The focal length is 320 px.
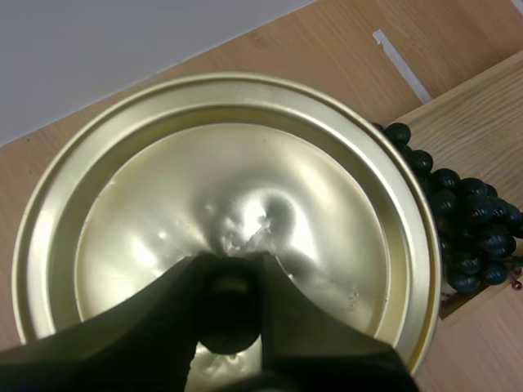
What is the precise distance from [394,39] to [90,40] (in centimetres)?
29.4

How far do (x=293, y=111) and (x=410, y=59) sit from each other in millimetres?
233

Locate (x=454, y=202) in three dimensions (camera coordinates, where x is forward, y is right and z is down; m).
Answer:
(0.230, 0.137, 0.005)

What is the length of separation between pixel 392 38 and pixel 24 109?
35.0cm

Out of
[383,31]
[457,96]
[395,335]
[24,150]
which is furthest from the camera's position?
[383,31]

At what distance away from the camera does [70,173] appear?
0.144m

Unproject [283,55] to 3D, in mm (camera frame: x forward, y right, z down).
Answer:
(305, 15, -134)

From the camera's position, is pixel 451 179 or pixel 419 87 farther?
pixel 419 87

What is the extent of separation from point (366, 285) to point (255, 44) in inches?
9.84

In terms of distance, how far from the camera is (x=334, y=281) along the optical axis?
15.3 centimetres

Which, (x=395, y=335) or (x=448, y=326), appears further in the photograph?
(x=448, y=326)

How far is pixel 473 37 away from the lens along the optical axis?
0.329 m

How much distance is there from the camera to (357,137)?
0.152m

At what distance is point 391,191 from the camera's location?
150 millimetres

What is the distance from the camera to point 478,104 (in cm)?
30.2

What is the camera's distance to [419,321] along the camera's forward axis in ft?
0.485

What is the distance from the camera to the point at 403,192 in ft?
0.493
